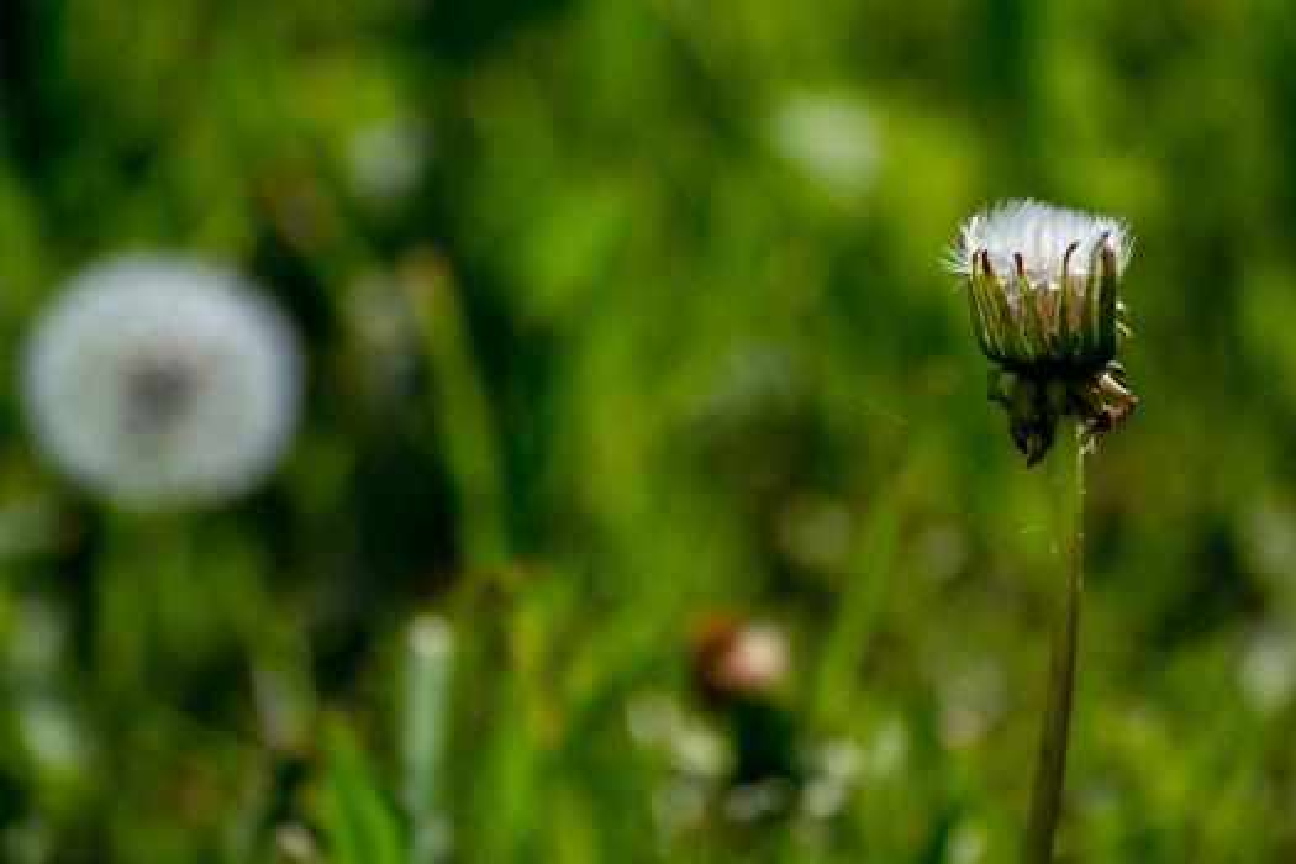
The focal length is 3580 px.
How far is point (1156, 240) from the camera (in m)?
0.68
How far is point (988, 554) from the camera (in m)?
0.60
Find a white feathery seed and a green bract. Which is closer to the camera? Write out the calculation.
White feathery seed: at (161, 381), depth: about 59.9 cm
Green bract: at (1047, 317), depth: about 36.3 cm
Depths: 36.3 < 59.9
Closer to the camera: green bract
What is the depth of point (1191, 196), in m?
0.68
